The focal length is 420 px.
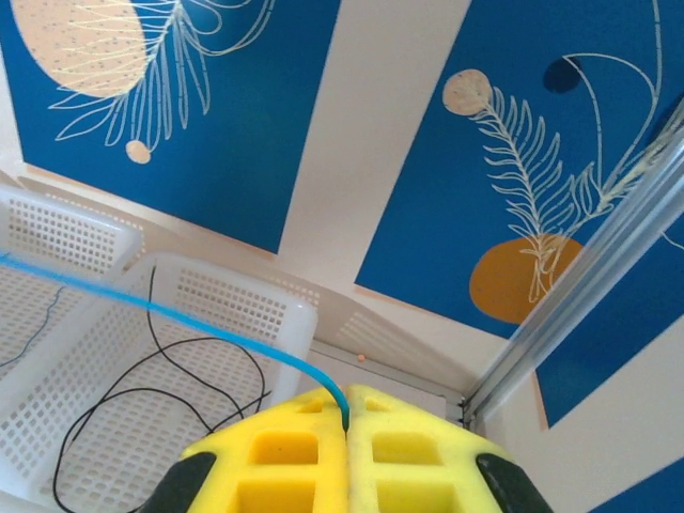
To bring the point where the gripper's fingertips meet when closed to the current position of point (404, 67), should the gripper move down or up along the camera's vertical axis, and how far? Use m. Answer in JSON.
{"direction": "up", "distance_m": 0.239}

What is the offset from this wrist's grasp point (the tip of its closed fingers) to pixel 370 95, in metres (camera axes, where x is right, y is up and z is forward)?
(0.033, 0.217, 0.385)

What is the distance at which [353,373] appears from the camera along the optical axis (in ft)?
2.23

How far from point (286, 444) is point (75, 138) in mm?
670

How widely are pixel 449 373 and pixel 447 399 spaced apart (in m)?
0.04

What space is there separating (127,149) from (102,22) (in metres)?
0.16

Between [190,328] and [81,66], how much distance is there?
0.38 m

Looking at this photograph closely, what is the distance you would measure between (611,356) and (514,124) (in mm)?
282

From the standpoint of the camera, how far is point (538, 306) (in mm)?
593

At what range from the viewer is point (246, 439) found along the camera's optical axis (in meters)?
0.07

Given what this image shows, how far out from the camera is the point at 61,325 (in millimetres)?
474

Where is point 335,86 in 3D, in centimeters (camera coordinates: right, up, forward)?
(-0.6, 19.6, 48.1)

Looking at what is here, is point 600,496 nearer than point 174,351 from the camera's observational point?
Yes

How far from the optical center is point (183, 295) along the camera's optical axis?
62.7 cm

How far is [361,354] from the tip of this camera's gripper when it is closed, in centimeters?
63.8

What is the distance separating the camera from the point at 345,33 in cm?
44.8

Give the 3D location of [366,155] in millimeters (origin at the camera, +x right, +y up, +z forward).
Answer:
(32, 125, 520)

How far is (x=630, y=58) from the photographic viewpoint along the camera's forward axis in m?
0.41

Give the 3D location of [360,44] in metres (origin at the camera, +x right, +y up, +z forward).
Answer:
(0.022, 0.229, 0.450)

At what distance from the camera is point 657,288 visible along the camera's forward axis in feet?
1.44

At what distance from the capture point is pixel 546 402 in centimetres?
55.3

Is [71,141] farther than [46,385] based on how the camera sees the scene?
Yes

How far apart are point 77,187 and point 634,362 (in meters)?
0.78

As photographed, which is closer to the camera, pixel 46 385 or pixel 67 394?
pixel 46 385

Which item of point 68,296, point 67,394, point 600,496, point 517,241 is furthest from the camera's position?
point 68,296

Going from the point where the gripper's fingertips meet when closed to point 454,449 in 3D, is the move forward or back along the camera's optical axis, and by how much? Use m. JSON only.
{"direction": "back", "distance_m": 0.029}

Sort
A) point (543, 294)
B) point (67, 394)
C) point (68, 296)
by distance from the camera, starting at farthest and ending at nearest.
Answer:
1. point (68, 296)
2. point (543, 294)
3. point (67, 394)
